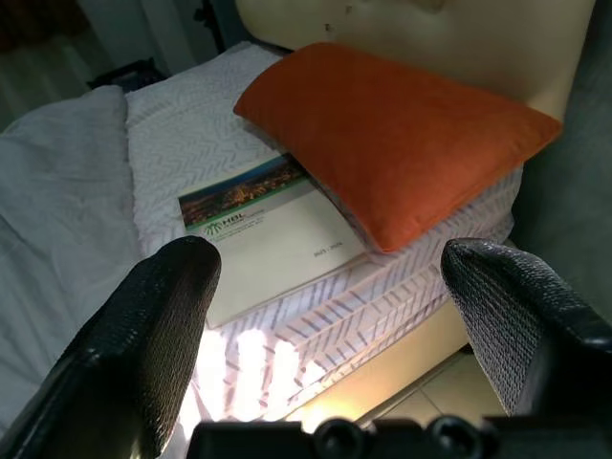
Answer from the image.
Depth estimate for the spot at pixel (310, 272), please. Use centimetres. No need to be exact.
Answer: 46 cm
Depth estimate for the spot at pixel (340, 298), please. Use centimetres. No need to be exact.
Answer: 47 cm
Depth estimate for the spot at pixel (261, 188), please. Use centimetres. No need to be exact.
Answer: 61 cm
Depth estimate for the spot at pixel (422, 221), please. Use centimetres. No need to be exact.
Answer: 41 cm
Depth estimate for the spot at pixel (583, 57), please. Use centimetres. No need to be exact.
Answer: 51 cm
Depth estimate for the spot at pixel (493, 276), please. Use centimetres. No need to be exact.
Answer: 8 cm
